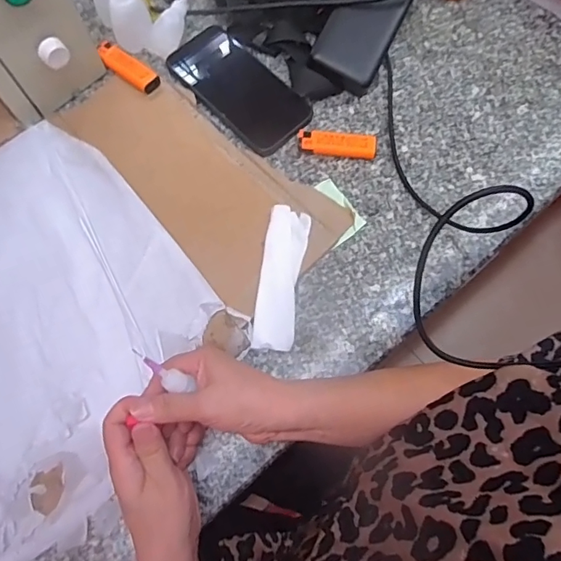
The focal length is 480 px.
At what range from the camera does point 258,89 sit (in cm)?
51.5

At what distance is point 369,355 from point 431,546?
0.21 metres

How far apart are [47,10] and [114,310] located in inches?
10.85

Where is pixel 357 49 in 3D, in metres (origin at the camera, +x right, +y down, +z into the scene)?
(0.082, -0.244, 0.505)

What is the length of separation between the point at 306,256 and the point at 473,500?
0.27 metres

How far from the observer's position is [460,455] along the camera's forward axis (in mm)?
275

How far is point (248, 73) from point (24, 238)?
11.30 inches

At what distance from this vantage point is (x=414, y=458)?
29.3 cm

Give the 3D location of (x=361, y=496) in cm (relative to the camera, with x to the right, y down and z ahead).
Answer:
(5.0, 13.4, 29.5)

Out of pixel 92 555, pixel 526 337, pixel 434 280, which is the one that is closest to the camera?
pixel 92 555

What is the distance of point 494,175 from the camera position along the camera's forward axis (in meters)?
0.50

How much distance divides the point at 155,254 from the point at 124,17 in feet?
0.87

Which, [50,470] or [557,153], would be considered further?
[557,153]

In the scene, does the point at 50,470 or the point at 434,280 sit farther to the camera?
the point at 434,280

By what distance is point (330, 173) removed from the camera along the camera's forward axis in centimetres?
49.6

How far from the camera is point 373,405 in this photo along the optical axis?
0.37 metres

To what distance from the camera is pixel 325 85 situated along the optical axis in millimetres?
513

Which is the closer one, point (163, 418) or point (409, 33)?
point (163, 418)

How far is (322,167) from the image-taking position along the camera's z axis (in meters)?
0.50

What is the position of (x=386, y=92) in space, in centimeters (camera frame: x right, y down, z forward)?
(11.6, -20.6, 52.2)

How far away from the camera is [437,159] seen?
0.50 metres

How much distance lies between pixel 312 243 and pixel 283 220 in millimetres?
37

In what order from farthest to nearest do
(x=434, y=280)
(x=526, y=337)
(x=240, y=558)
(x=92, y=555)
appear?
1. (x=526, y=337)
2. (x=240, y=558)
3. (x=434, y=280)
4. (x=92, y=555)
